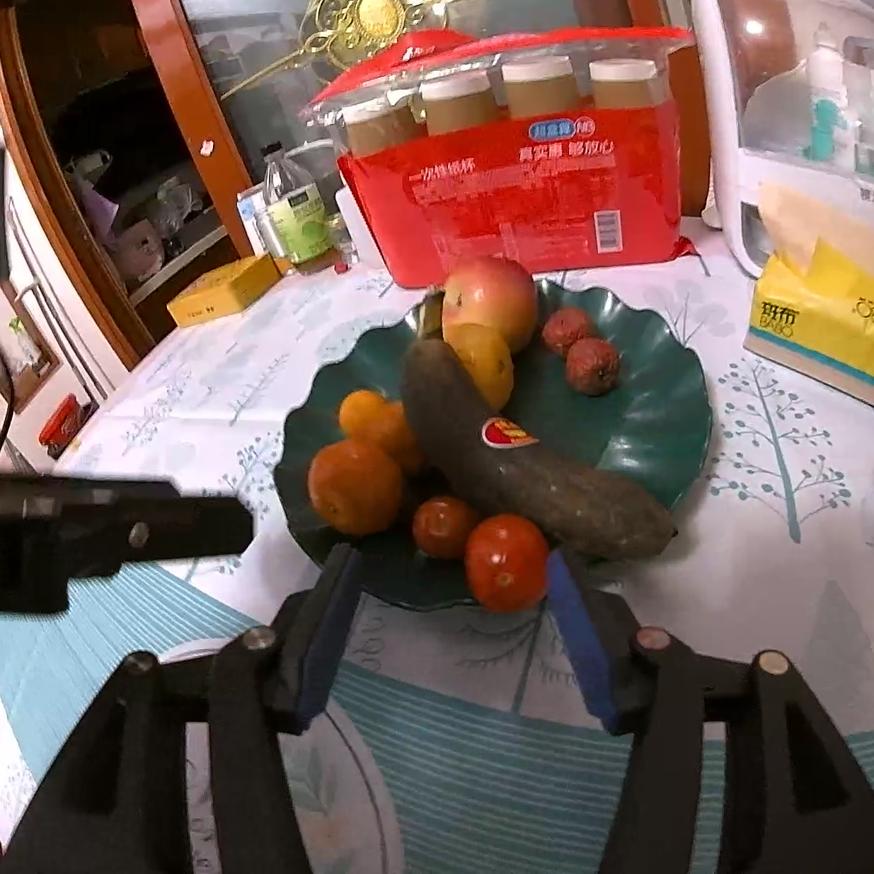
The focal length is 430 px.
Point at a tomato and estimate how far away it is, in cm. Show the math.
Pixel: (505, 559)
Opposite edges: (502, 612), (509, 514)
Apparent size = sqrt((509 - 502)^2 + (612 - 514)^2) = 98 px
Physical size: about 3.3 cm
Distance from the camera = focal length * physical size / apparent size = 430 * 3.3 / 98 = 14.5 cm
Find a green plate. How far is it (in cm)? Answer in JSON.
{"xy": [647, 431], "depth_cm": 20.2}
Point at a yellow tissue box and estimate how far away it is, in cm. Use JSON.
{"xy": [226, 291], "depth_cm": 51.1}
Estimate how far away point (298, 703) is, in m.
0.062
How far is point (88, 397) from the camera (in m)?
1.129
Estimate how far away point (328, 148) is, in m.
0.433
